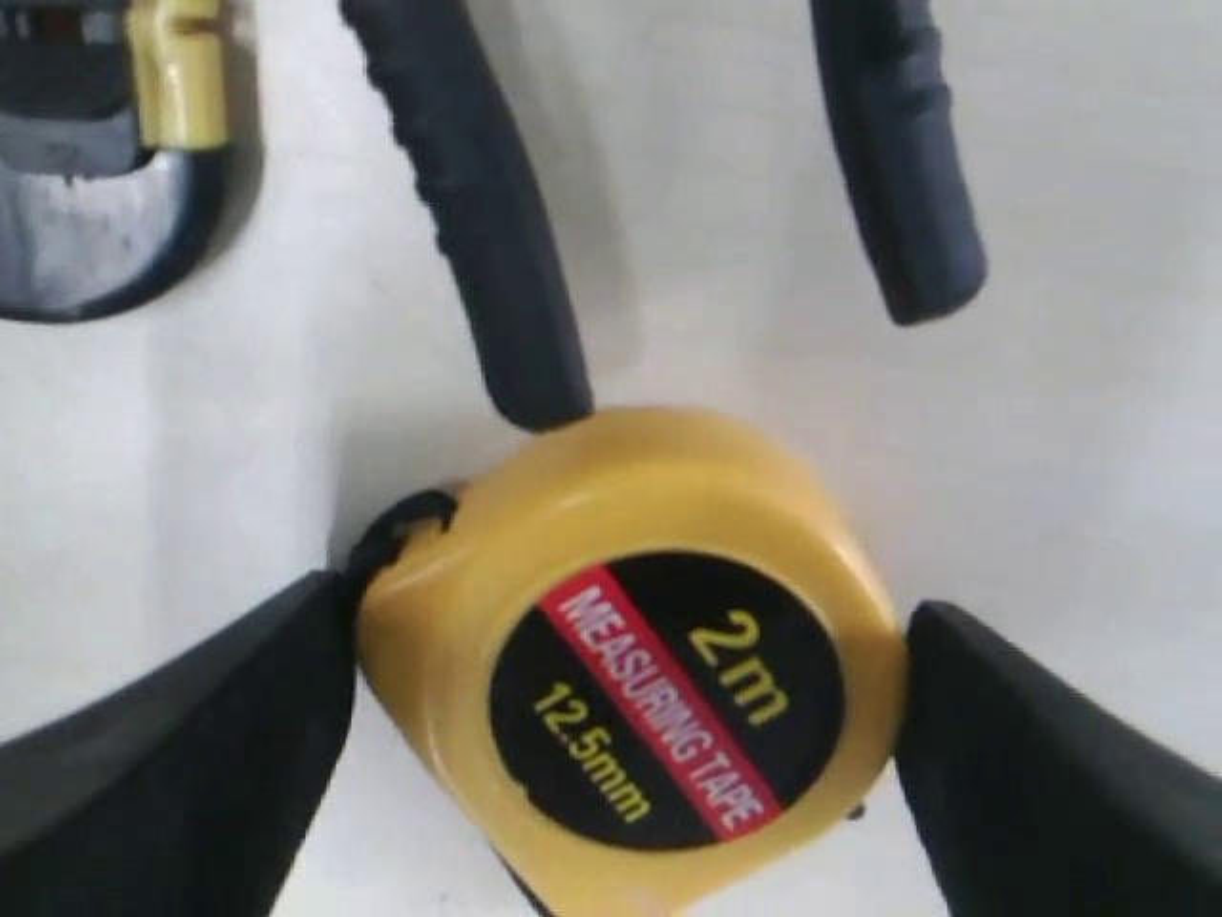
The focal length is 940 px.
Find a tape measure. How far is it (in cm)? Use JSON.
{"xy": [638, 650], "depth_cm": 10.5}
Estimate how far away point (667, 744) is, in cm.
10.9
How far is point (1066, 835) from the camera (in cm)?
8.1
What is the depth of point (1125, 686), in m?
0.13
